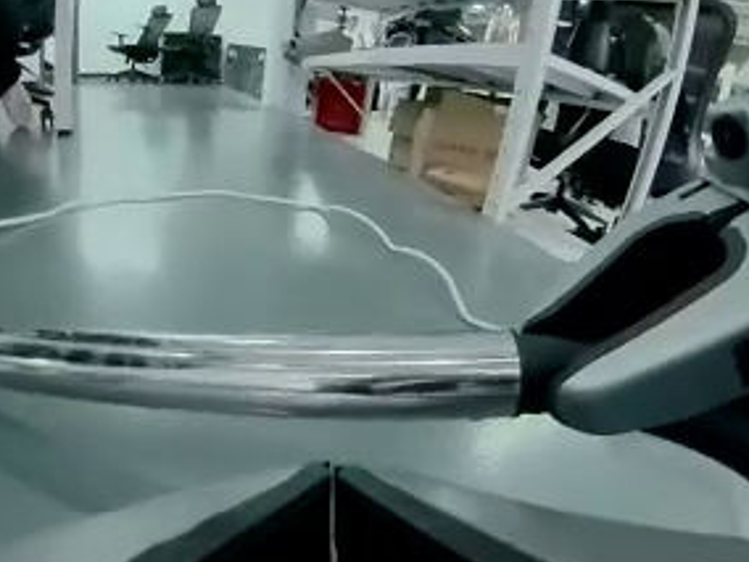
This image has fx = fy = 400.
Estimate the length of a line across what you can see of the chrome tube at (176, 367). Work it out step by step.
Physical size ≈ 3.1 cm
Endpoints: (175, 407), (177, 336)
Apparent size = √((177 - 175)² + (407 - 336)²) = 71 px
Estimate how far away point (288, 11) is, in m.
2.260
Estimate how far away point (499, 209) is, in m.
0.871
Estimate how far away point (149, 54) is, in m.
4.512
